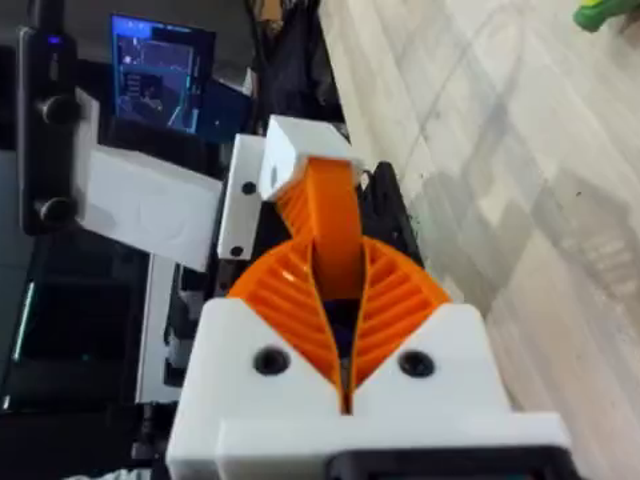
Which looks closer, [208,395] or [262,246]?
[208,395]

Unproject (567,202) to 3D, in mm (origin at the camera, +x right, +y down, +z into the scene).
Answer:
(148, -23, 289)

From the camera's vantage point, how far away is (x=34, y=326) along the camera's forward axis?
3.545m

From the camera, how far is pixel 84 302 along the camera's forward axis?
369.4 cm

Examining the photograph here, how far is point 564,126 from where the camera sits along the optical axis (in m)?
0.295

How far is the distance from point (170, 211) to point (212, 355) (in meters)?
0.192

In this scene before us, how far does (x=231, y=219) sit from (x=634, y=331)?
0.225 metres

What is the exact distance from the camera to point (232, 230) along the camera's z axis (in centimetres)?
29.8

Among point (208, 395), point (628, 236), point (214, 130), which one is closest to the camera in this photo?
point (208, 395)

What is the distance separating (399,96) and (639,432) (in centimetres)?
37.6

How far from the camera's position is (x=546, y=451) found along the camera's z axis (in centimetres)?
10.3

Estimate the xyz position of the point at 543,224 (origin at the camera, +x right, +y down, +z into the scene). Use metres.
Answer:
(0.141, -0.010, 0.305)

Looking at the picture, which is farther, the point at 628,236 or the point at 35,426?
the point at 35,426

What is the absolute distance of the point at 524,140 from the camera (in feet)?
1.073

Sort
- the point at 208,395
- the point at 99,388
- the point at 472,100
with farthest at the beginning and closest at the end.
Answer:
1. the point at 99,388
2. the point at 472,100
3. the point at 208,395

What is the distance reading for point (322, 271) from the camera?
0.185 metres

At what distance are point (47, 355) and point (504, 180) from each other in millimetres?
3893

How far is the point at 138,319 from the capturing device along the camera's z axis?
12.220ft

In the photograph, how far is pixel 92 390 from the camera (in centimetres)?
354.3

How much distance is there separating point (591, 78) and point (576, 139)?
0.036m

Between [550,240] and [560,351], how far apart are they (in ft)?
0.219

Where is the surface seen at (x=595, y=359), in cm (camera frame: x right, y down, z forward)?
(14.9, 6.5, 26.1)

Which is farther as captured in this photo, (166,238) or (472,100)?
(472,100)
